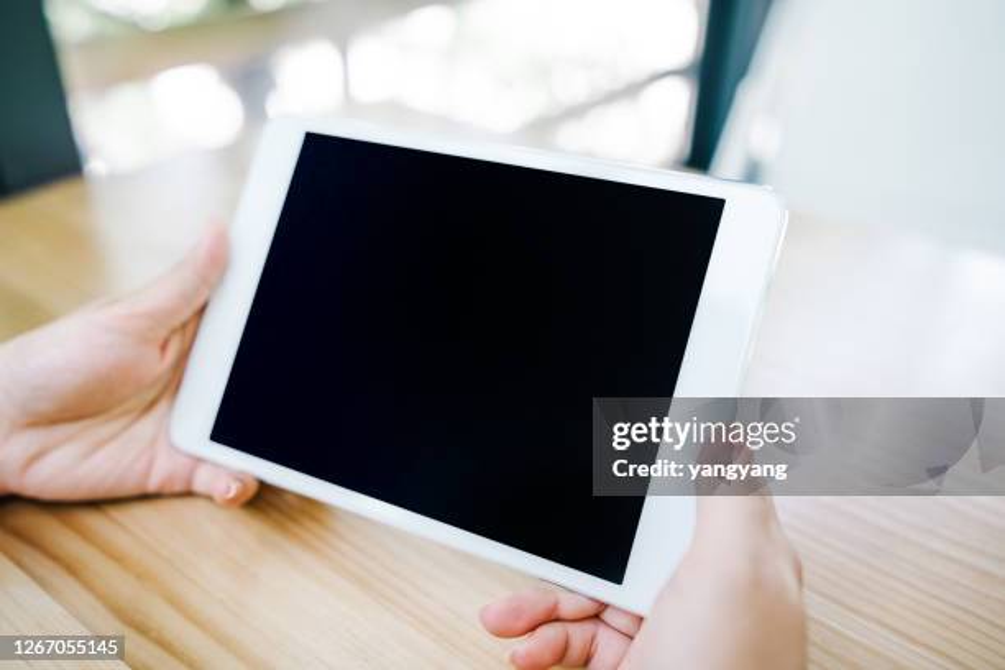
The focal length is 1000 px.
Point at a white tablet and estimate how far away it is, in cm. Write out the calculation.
Pixel: (472, 337)
Edges: (201, 327), (748, 347)
Apparent span = sqrt((748 - 201)^2 + (347 - 327)^2) = 547 px
Real span: about 20.0 cm
Depth = focal length * real span / apparent span = 1000 * 20.0 / 547 = 36.6 cm
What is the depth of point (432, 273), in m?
0.377
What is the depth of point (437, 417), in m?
0.365
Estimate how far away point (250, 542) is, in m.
0.377
